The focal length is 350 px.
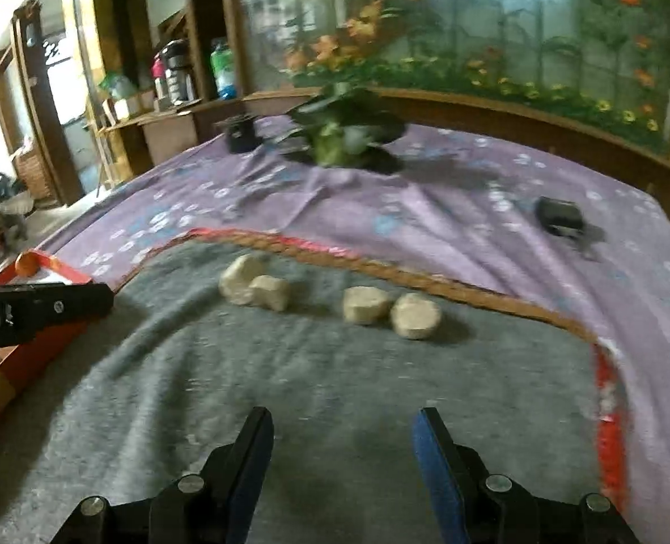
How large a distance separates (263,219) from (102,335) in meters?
0.20

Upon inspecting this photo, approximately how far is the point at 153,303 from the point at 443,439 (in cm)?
24.7

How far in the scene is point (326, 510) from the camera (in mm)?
131

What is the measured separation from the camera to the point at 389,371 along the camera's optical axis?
19.3 cm

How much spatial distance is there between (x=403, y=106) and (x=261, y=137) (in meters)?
0.82

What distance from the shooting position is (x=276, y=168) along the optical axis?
48.3cm

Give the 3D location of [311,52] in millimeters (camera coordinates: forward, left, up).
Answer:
(1247, 98, 921)

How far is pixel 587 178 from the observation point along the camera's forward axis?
0.44 meters

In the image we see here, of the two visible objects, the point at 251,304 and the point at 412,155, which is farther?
the point at 412,155

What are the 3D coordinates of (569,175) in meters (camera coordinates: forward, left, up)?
(0.447, -0.364, 0.167)

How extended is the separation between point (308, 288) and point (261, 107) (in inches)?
56.85

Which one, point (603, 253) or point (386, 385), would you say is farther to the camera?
point (603, 253)

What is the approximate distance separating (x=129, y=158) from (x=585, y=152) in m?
2.39

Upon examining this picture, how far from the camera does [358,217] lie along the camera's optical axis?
33.6 centimetres

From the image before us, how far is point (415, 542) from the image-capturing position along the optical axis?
115 mm

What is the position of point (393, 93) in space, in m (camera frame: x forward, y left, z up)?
(1.171, -0.209, 0.672)

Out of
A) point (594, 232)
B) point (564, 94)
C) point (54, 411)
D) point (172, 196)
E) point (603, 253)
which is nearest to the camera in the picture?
point (54, 411)

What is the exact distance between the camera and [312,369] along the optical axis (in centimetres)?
19.8

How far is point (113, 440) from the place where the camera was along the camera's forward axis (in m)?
0.16

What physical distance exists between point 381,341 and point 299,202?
0.22m

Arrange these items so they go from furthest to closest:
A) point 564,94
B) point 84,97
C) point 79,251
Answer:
1. point 84,97
2. point 564,94
3. point 79,251

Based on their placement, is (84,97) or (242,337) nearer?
(242,337)

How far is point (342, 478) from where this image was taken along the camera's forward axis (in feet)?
0.47
